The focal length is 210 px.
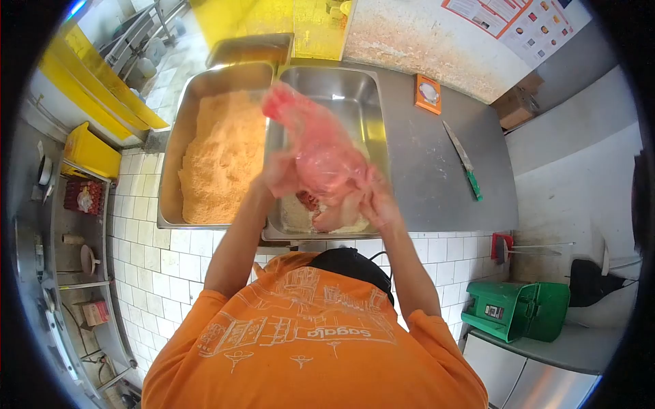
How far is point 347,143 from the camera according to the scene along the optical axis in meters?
0.33

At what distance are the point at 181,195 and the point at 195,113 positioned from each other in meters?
0.29

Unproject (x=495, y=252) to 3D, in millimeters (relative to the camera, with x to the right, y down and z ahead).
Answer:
(1517, 437, 1441)

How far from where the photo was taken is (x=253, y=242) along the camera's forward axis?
0.36 metres

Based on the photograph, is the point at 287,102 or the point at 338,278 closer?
the point at 287,102

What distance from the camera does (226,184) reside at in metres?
0.55

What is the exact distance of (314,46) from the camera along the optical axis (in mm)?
656

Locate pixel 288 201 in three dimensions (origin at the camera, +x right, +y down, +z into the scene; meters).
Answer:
(-0.115, -0.008, 0.586)

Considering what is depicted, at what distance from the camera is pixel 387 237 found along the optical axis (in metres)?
0.39

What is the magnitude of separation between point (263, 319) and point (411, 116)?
79.9 centimetres

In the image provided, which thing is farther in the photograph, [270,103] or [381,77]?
[381,77]

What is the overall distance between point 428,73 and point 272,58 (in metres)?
0.66

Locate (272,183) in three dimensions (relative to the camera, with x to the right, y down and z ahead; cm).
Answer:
(-10.1, -3.7, 36.3)

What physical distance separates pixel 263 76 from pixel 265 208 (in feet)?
1.69

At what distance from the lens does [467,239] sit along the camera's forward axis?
149.4 cm

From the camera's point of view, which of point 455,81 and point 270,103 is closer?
point 270,103

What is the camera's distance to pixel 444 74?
709 mm

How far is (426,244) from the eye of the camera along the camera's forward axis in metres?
1.46

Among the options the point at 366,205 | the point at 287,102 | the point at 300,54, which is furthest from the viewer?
the point at 300,54

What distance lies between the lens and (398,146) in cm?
68.7

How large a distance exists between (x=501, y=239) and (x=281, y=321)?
2.04 meters

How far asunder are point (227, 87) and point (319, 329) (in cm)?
76.6

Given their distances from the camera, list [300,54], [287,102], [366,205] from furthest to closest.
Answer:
1. [300,54]
2. [366,205]
3. [287,102]
